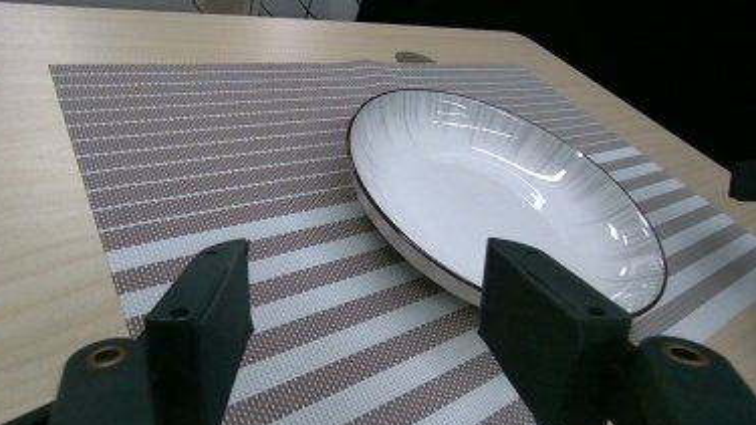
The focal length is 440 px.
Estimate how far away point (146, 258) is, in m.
0.183
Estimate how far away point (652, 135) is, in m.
0.439
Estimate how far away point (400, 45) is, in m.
0.424
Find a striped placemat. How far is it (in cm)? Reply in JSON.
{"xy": [373, 397], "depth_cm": 16.7}
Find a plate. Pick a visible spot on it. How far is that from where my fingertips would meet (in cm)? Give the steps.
Where the fingertips would meet: at (374, 267), depth ≈ 11.2 cm
Plate: at (466, 176), depth ≈ 28.5 cm
Ahead = object depth - fingertip depth = 28.5 - 11.2 = 17.3 cm
Right of the fingertips ≈ 7.7 cm
Down from the fingertips ≈ -4.9 cm
Total distance = √(ahead² + right² + down²) = √(17.3² + 7.7² + (-4.9)²) = 19.6 cm
